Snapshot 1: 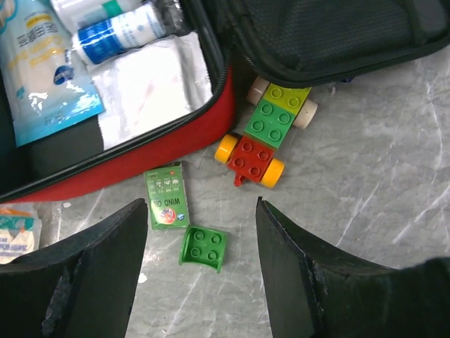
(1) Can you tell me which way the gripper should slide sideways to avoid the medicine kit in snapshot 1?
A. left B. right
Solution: A
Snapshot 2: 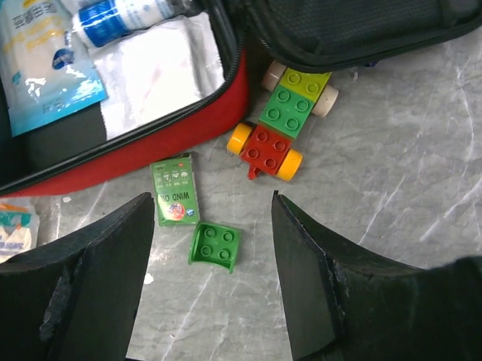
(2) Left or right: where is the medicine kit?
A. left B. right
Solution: B
